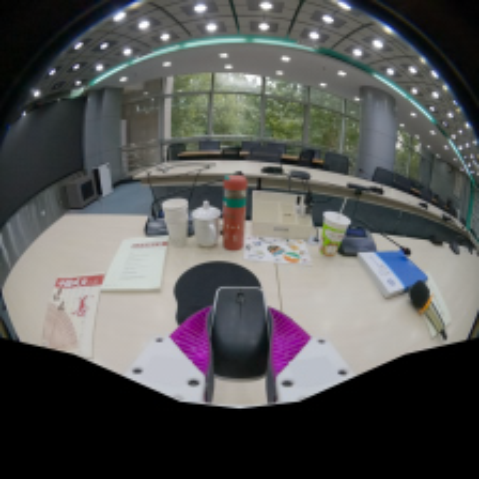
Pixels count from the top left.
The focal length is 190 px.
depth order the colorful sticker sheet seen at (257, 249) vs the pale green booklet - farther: the colorful sticker sheet
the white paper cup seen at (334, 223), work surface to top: 13.5cm
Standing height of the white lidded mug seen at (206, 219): 12.7cm
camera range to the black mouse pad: 42.8cm
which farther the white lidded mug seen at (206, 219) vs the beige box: the beige box
